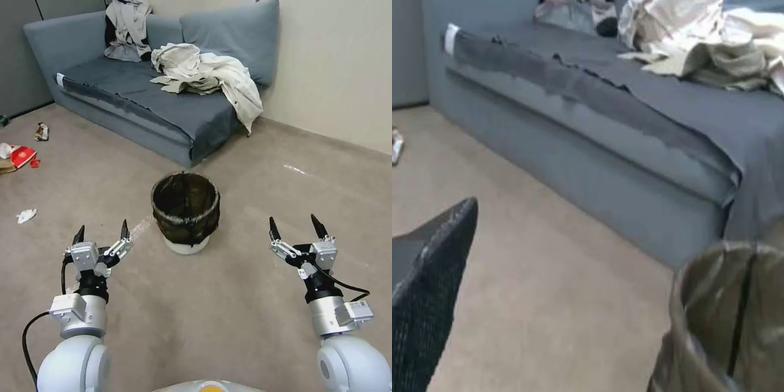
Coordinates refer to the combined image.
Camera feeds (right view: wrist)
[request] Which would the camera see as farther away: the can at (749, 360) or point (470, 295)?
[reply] Point (470, 295) is the more distant one.
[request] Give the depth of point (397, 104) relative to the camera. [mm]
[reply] Somewhere near 1610 millimeters.
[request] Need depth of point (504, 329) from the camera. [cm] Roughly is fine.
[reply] Close to 69 centimeters.
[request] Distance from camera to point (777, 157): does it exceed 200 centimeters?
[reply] No
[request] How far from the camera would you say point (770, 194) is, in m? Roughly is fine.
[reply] It's about 0.83 meters away.
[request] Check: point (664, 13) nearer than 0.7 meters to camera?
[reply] No
